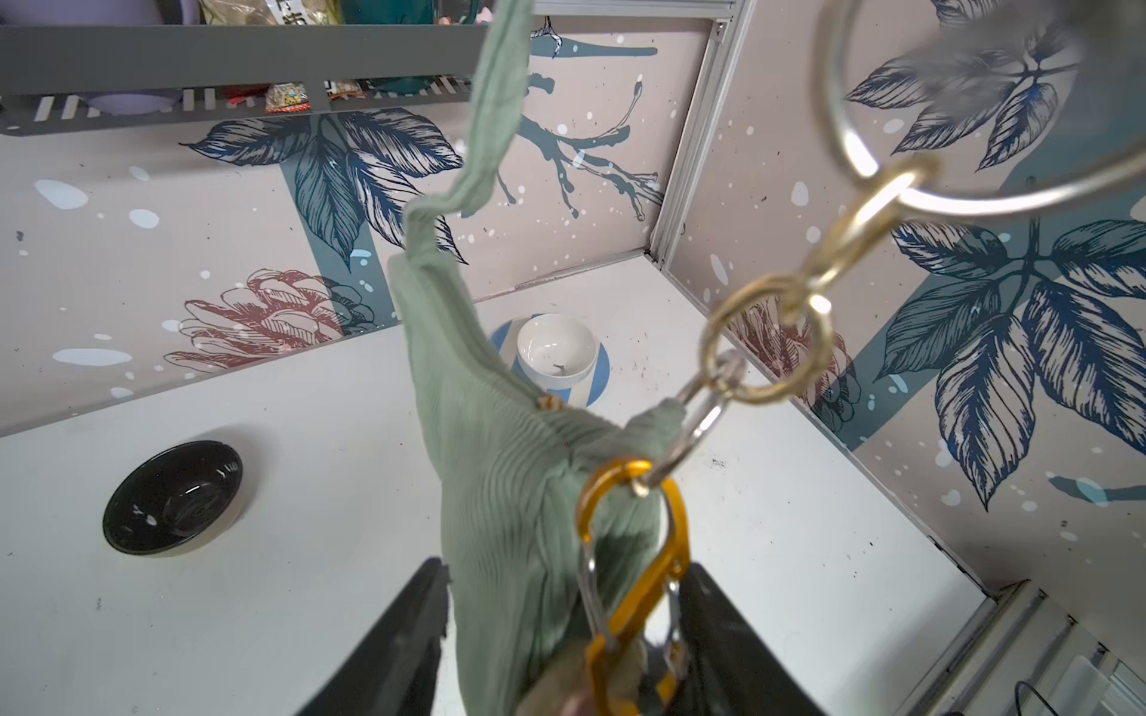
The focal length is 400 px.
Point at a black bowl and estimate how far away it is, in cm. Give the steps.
Location: (176, 493)
Opposite edges: (148, 460), (197, 534)
Size in the image = sqrt((197 - 148)**2 + (534 - 460)**2) = 89 px
True size ~ 9.2 cm
Distance = focal length * true size / size in the image = 400 * 9.2 / 89 = 41.3 cm
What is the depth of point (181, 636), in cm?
38.5
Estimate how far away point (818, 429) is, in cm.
63.1
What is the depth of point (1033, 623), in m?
0.472
